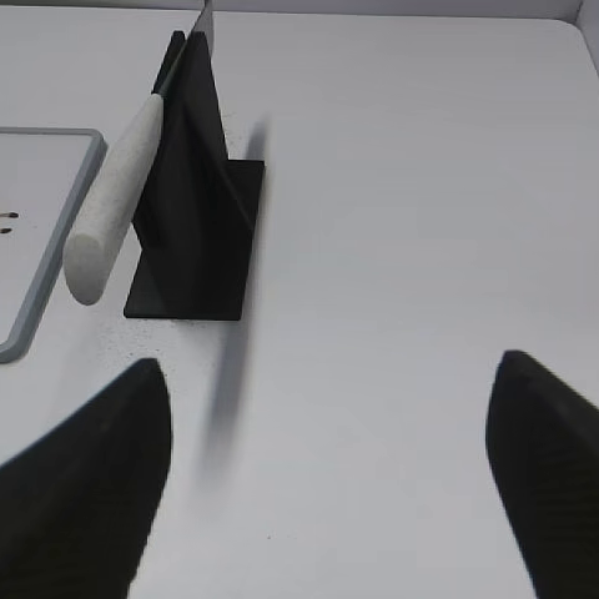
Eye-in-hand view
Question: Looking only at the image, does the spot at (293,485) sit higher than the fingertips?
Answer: No.

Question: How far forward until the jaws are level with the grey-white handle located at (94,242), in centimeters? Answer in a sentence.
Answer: The approach-axis offset between the TCP and the grey-white handle located at (94,242) is 14.4cm.

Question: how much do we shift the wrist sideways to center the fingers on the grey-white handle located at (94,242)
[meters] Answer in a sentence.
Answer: The lateral move that lines the hand up with the grey-white handle located at (94,242) is 0.098m left.

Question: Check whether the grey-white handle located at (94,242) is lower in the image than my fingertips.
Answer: No.

